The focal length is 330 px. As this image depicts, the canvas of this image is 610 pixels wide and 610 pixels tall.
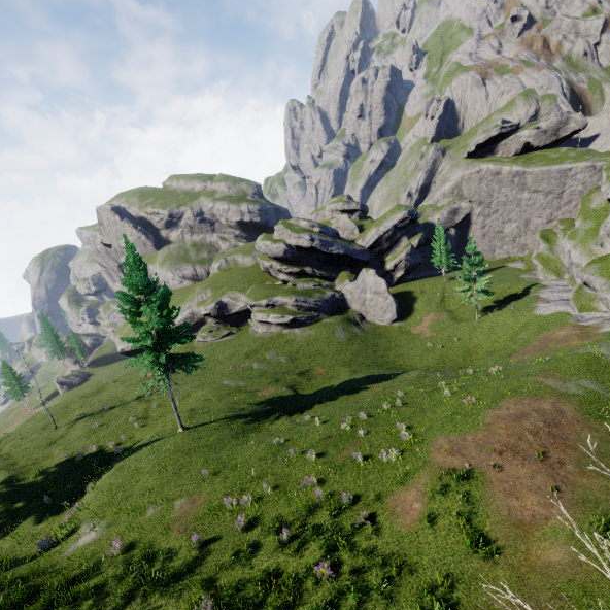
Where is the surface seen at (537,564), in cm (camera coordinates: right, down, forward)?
(757, 844, 1047)

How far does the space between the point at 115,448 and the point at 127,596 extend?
16.5m

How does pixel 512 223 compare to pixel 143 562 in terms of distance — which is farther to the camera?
pixel 512 223

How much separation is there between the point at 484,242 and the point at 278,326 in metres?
44.1

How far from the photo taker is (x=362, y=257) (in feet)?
185

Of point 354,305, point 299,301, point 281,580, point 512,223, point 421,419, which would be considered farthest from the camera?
point 512,223

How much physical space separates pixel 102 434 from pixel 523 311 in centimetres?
4518

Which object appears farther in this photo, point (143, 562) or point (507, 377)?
point (507, 377)

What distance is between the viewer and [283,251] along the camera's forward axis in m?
52.9

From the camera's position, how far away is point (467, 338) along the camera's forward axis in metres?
40.2

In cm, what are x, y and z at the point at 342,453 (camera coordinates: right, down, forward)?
(221, 869, 1912)

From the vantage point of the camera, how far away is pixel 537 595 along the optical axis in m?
9.49

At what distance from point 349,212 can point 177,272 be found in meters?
36.7

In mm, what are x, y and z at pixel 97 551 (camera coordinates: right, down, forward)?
(-10065, 11972, 16084)

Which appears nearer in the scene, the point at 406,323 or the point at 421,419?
the point at 421,419

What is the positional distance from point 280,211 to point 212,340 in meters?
39.7

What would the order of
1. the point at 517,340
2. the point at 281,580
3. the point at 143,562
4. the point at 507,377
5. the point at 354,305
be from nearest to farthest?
the point at 281,580 < the point at 143,562 < the point at 507,377 < the point at 517,340 < the point at 354,305

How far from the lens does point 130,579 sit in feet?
45.3

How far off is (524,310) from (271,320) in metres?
31.8

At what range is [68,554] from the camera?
16.3 m

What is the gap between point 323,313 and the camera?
5053 centimetres

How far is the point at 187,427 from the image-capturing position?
2677 cm

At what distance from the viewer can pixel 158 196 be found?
256 ft
